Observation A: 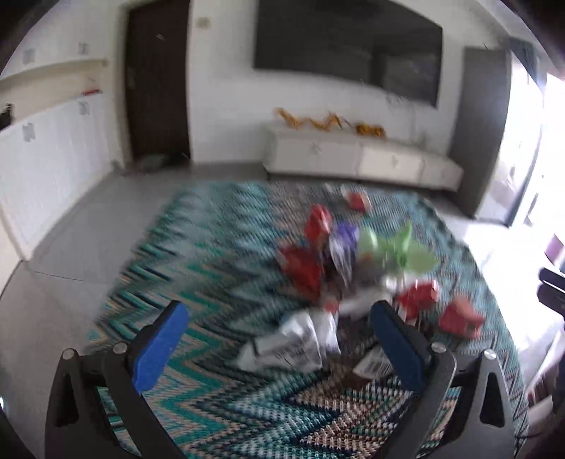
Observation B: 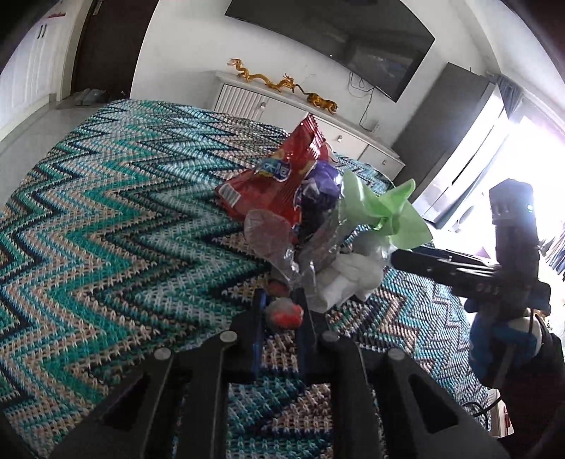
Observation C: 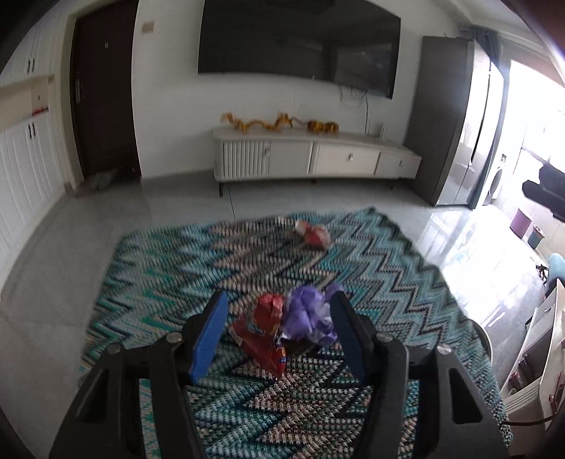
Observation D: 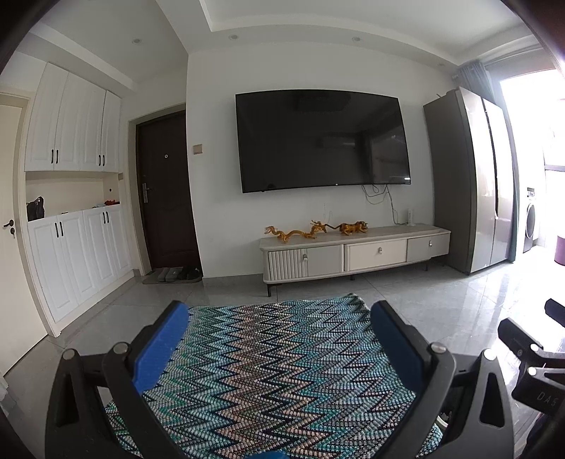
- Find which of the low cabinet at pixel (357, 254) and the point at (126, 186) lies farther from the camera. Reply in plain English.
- The point at (126, 186), I'd say.
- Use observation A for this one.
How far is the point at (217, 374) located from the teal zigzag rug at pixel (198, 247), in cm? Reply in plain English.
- Approximately 18 centimeters.
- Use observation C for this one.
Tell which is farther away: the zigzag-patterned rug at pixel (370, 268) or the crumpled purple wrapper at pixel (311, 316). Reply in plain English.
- Farther: the zigzag-patterned rug
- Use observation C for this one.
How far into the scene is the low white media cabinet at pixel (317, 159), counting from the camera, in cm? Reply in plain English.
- About 141 centimeters from the camera.
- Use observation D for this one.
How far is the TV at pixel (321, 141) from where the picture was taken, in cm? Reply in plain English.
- Approximately 164 centimeters.
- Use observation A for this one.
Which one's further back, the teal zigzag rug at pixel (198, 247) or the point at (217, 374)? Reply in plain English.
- The teal zigzag rug at pixel (198, 247) is further.
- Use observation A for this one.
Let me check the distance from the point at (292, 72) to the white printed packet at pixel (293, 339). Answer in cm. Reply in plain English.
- It comes to 155 centimeters.
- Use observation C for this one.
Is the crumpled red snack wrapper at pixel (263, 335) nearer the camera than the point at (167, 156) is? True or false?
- True.
